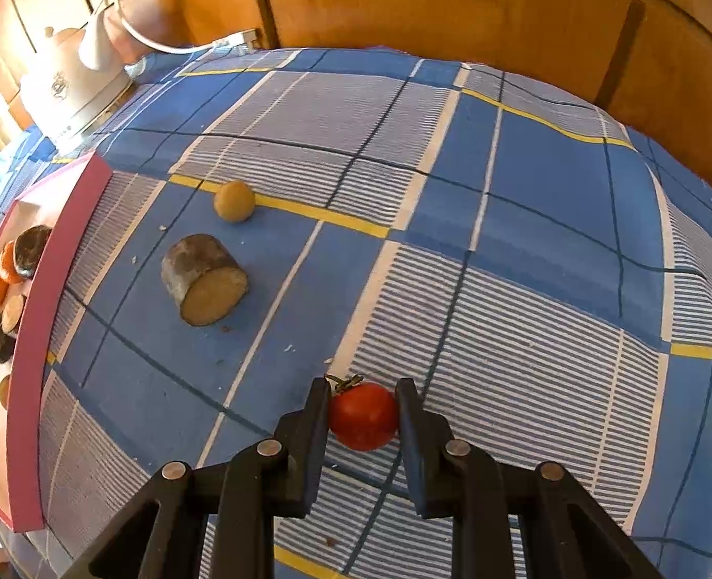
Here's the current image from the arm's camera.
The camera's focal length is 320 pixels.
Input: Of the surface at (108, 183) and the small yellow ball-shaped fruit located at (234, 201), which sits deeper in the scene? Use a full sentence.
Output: Between the surface at (108, 183) and the small yellow ball-shaped fruit located at (234, 201), the more distant from the lens is the surface at (108, 183).
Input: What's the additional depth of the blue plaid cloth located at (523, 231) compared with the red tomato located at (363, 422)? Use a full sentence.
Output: The blue plaid cloth located at (523, 231) sits deeper in the scene than the red tomato located at (363, 422), by 4.7 cm.
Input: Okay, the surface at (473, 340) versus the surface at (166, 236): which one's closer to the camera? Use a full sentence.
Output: For the surface at (473, 340) versus the surface at (166, 236), closer to the camera is the surface at (473, 340).
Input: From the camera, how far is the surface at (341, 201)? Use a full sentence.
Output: The depth of the surface at (341, 201) is 17.0 cm.
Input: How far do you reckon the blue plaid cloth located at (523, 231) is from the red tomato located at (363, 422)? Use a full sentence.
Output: A string stretched from the blue plaid cloth located at (523, 231) to the red tomato located at (363, 422) would measure 12.7 cm.
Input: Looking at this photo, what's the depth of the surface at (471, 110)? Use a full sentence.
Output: Seen from the camera, the surface at (471, 110) lies at a depth of 20.0 cm.
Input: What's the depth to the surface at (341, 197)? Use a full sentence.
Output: From where the picture was taken, the surface at (341, 197) is about 17.1 cm away.
